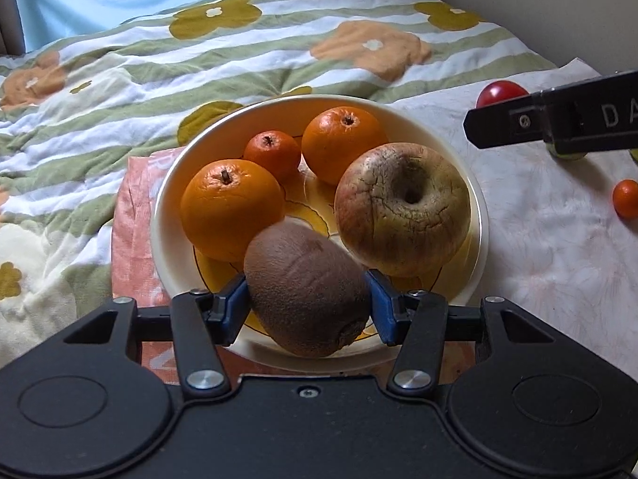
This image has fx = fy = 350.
the brown kiwi - width	2.2 inches.
sensor-to-brown kiwi distance	4.6 inches.
